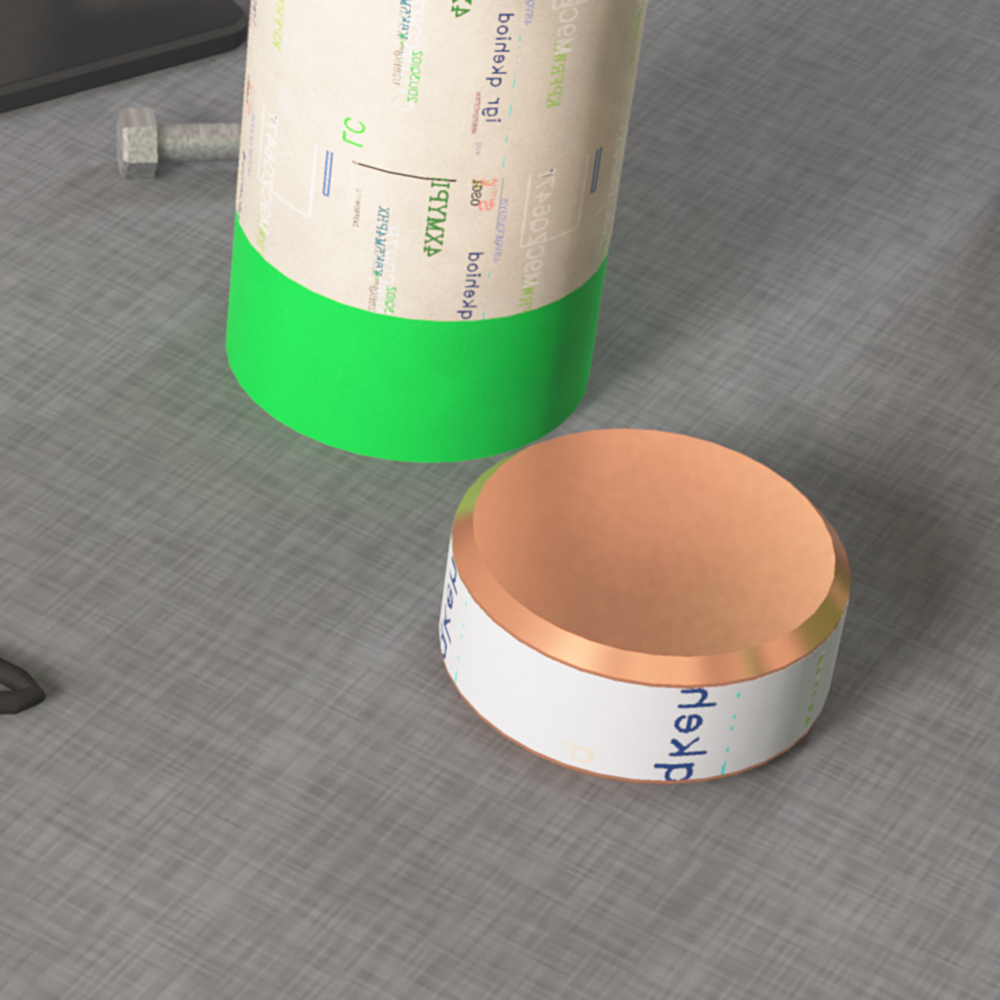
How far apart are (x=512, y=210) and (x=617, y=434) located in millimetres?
55

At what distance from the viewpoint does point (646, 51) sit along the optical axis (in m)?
0.96

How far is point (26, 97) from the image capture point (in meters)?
0.90

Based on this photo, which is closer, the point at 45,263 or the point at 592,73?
the point at 592,73

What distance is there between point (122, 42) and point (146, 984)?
33.7 centimetres

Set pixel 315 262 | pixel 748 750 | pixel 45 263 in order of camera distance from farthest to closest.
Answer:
pixel 45 263 > pixel 315 262 > pixel 748 750

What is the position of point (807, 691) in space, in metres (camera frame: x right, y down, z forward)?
(0.064, 0.040, 0.717)

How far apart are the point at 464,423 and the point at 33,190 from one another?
147mm

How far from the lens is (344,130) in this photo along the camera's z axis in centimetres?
74.7

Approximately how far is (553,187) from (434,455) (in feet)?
0.24

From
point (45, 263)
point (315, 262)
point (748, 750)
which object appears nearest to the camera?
point (748, 750)

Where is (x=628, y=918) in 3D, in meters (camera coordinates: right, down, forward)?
(0.026, 0.083, 0.684)

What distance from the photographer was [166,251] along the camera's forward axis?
85.3 centimetres

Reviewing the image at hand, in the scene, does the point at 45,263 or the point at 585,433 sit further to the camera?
the point at 45,263

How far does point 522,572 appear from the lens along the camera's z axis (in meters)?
0.71

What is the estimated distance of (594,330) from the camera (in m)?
0.81

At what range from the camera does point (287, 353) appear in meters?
0.79

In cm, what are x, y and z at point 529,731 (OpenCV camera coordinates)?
(0.6, 4.8, 71.2)

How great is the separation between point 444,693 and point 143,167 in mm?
203

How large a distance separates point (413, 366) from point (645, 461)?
64mm

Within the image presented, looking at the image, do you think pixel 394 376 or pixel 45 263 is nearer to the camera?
pixel 394 376

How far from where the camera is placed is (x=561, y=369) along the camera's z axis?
2.627 feet

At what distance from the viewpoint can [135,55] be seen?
912 millimetres
